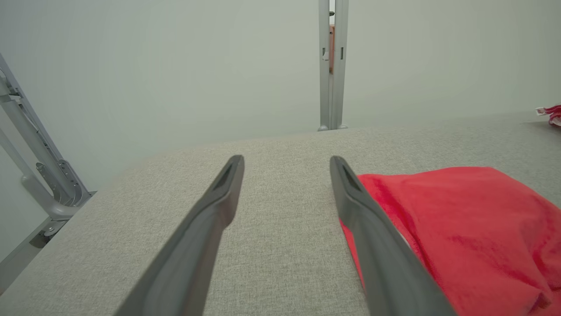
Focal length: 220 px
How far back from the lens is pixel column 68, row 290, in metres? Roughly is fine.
0.21 metres
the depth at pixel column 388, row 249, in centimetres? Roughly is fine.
6 centimetres
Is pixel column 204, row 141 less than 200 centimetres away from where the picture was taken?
yes
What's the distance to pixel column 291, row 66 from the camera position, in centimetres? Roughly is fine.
69 centimetres
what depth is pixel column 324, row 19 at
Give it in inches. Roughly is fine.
25 inches
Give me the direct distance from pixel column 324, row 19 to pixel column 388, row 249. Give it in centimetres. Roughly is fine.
71 centimetres
